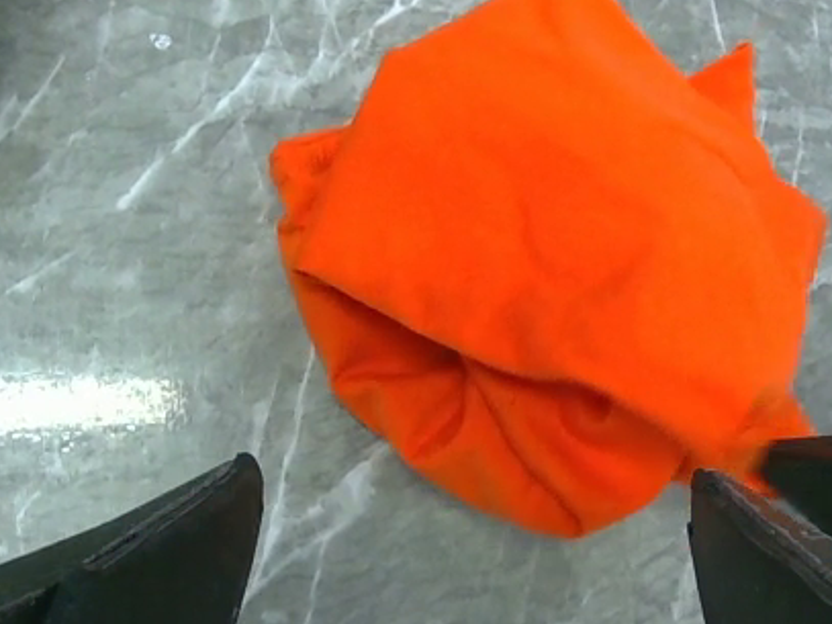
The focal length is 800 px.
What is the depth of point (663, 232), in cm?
25.4
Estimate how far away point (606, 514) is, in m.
0.265
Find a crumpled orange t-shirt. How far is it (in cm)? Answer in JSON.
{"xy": [548, 283], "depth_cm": 25.7}
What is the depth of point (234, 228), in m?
0.296
